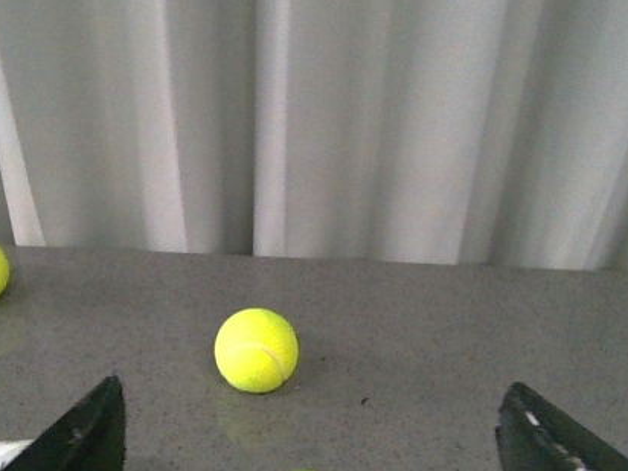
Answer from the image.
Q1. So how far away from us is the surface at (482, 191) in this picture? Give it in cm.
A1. 69 cm

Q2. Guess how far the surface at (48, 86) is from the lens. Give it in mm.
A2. 601 mm

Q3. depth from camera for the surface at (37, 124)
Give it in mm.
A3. 612 mm

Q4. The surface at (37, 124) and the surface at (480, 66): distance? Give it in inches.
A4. 18 in

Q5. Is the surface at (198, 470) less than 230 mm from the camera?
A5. no

